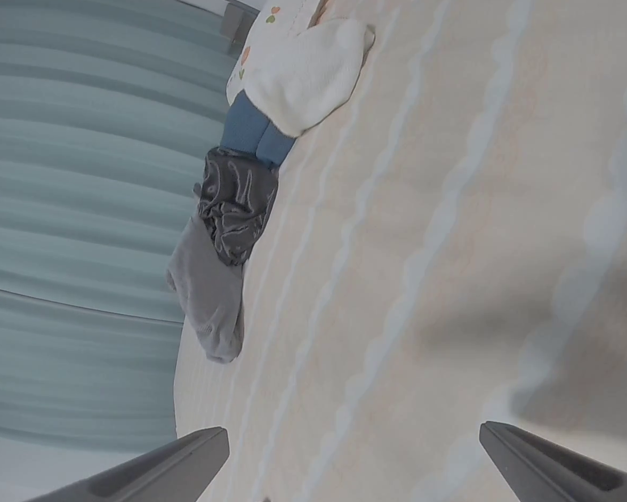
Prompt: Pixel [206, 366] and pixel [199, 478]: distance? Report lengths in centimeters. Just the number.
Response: 61.7

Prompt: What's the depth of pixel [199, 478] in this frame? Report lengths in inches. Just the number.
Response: 2.5

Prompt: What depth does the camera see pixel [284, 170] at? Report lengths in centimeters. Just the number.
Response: 39.2

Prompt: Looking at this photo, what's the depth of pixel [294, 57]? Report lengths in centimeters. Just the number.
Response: 26.9

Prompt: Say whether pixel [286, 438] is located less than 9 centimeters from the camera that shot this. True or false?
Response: False.

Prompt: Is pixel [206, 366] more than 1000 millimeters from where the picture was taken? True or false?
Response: False.

